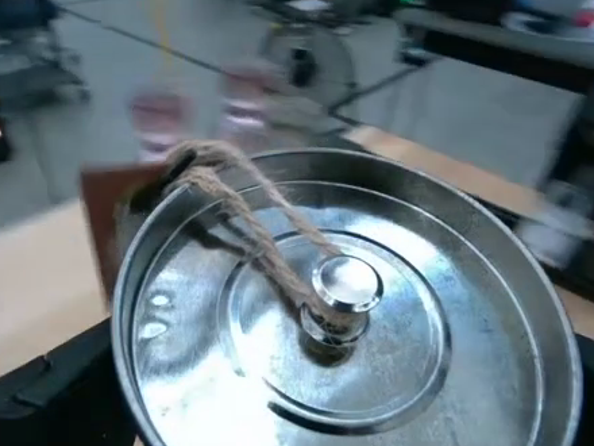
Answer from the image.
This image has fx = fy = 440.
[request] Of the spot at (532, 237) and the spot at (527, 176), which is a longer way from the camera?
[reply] Looks like the spot at (527, 176).
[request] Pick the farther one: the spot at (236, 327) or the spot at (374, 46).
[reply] The spot at (374, 46) lies farther out.
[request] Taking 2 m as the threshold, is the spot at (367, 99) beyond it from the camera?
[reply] yes
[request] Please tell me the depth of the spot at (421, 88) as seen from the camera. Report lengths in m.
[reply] Estimated at 3.29 m.
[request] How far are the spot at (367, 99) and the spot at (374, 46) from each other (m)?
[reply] Estimated: 1.20 m.
